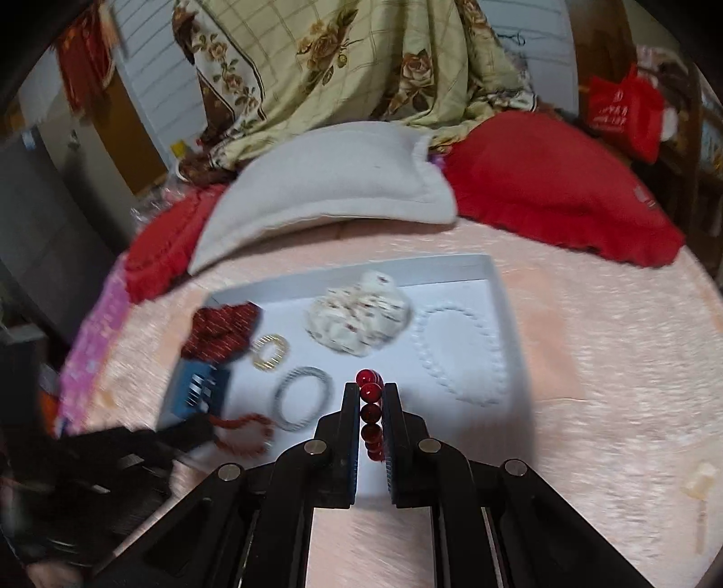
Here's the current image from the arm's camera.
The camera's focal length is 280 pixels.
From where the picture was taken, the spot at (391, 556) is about six inches away.
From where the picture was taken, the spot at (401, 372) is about nine inches away.
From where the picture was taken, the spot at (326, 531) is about six inches away.
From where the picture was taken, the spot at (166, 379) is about twelve inches away.
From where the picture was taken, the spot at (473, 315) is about nine inches away.
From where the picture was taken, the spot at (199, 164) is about twenty-nine inches away.
